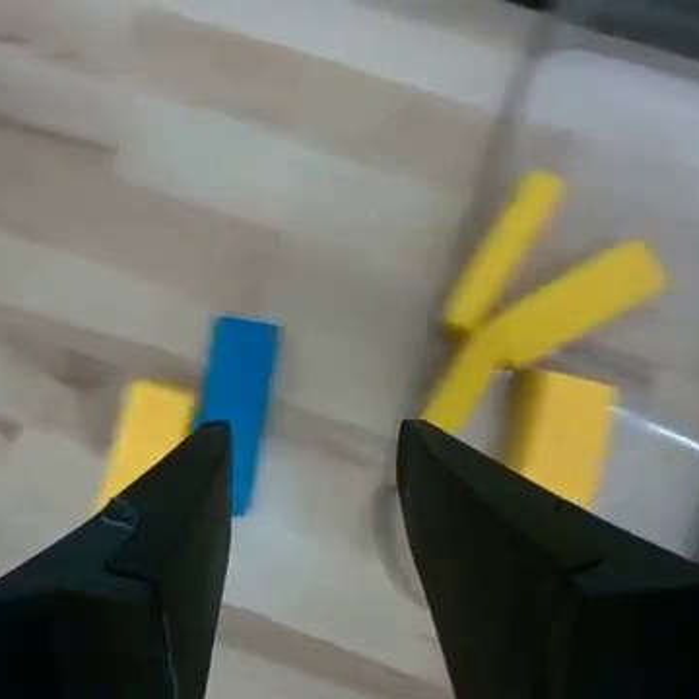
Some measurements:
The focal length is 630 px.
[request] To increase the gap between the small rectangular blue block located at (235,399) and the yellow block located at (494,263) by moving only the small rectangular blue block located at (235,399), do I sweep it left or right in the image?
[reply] left
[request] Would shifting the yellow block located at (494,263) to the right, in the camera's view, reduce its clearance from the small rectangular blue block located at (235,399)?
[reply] no
